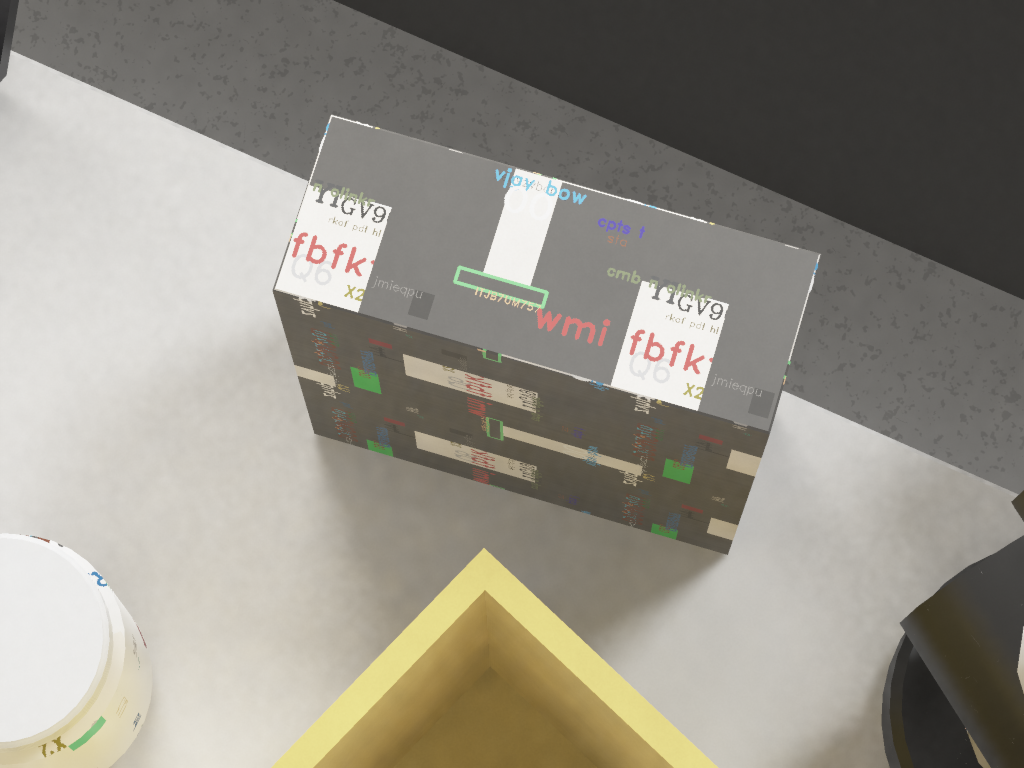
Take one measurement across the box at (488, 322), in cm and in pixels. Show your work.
Physical size ≈ 16.6 cm
Opposite edges: (282, 263), (777, 405)
Apparent size = √((777 - 282)² + (405 - 263)²) = 515 px
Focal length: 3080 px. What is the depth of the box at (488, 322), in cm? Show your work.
Depth = focal length × physical size / apparent size = 3080 × 16.6 / 515 = 99.3 cm
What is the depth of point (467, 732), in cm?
116.7
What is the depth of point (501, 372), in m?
1.011
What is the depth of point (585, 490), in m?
1.149
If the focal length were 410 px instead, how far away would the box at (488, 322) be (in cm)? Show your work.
Depth = focal length × physical size / apparent size = 410 × 16.6 / 515 = 13.2 cm
